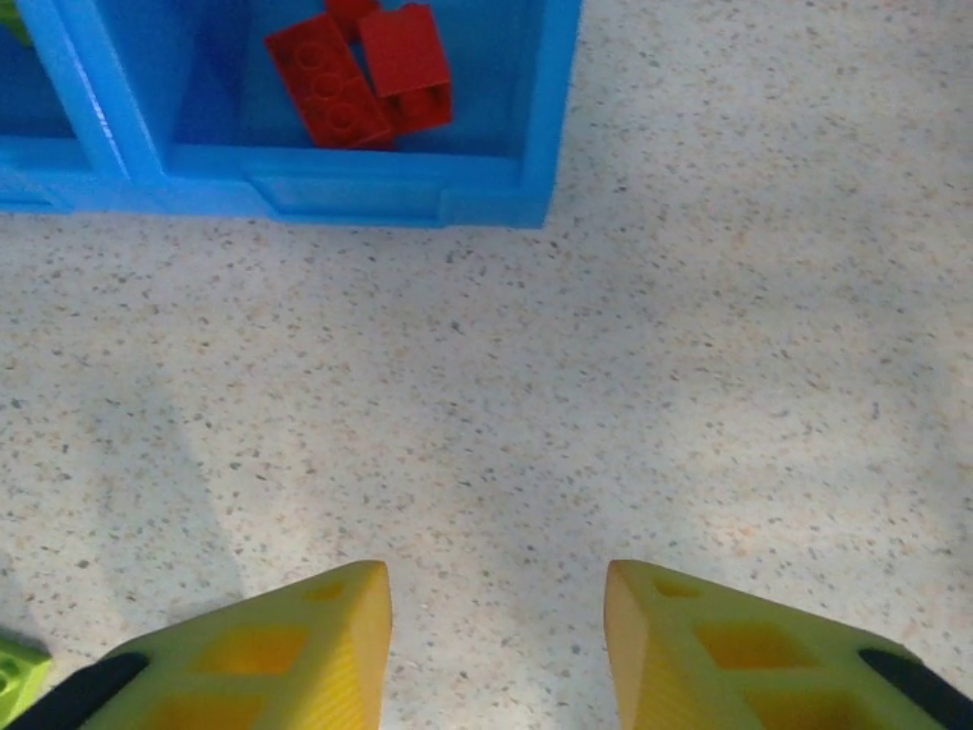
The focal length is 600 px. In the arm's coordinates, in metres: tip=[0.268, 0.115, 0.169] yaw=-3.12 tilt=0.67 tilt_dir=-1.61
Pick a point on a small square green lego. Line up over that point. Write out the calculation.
Small square green lego: pixel (25, 665)
Going straight down, the gripper lands at: (479, 535)
Offset right in the picture: about -0.174 m
Offset up in the picture: about -0.046 m
Picture right, in the arm's axes = (cos(yaw), sin(yaw)) = (cos(-3.12), sin(-3.12)) = (-1.000, -0.022)
Picture up, in the arm's axes = (-sin(yaw), cos(yaw)) = (0.022, -1.000)
Move = offset right * picture right + offset up * picture up = -0.174 * (-1.000, -0.022) + (-0.046) * (0.022, -1.000) = (0.173, 0.050) m
Target = tip + move = (0.268, 0.115) + (0.173, 0.050) = (0.441, 0.165) m
Length of the move = sqrt(0.173^2 + 0.050^2) = 0.180 m
Lined up before the move (within 0.02 m)? 0.180 >= 0.02, so no
